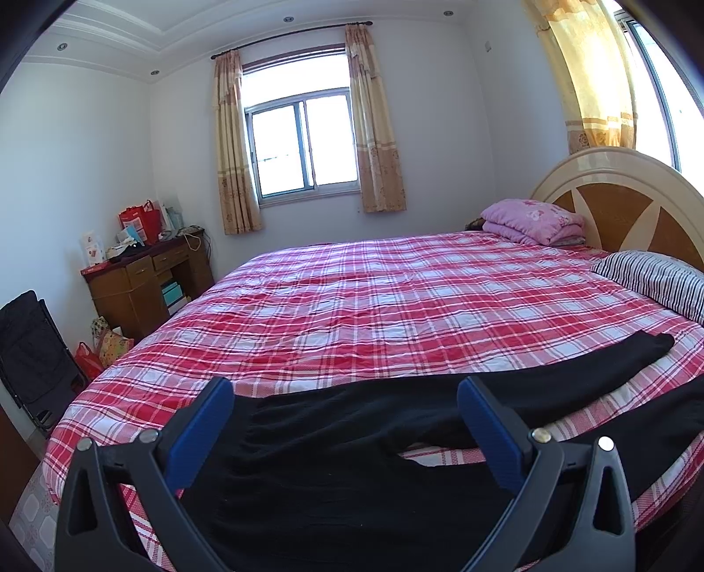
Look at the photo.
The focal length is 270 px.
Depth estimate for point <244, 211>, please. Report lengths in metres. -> 2.22 m
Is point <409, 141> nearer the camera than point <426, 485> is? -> no
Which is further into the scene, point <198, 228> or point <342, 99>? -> point <198, 228>
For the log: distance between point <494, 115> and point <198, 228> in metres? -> 2.97 m
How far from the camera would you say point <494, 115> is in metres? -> 1.70 m
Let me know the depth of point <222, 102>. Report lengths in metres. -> 1.82 m
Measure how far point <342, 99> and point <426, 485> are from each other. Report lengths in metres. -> 2.68 m
